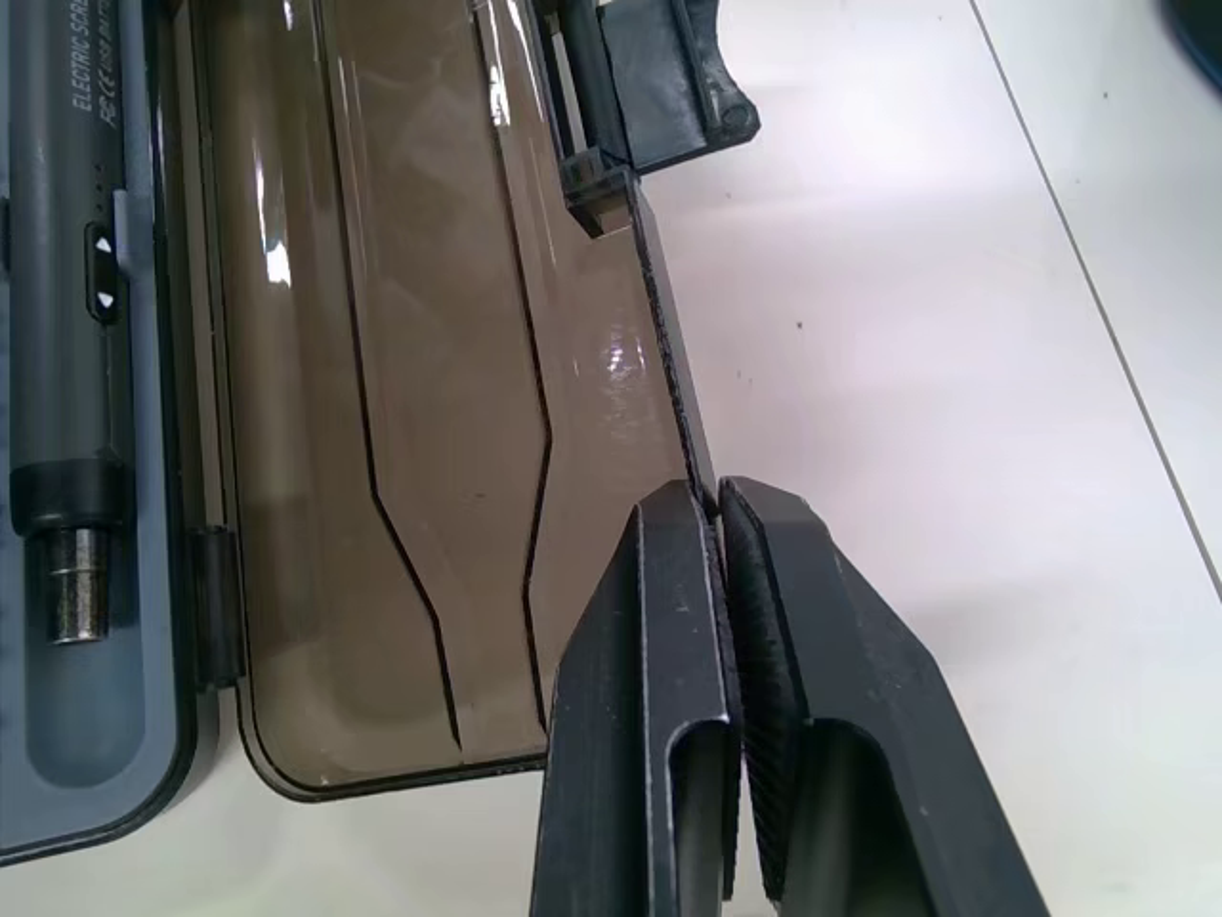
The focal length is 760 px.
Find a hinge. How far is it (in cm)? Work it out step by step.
Pixel: (214, 608)
Opposite edges: (212, 525), (223, 686)
Span in the image = √((223 − 212)² + (686 − 525)²) = 161 px
Physical span ≈ 2.9 cm
Depth = focal length × physical span ÷ span in the image = 760 × 2.9 ÷ 161 = 13.7 cm
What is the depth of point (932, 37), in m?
0.236
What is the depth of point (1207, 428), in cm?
21.7
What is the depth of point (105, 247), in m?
0.140
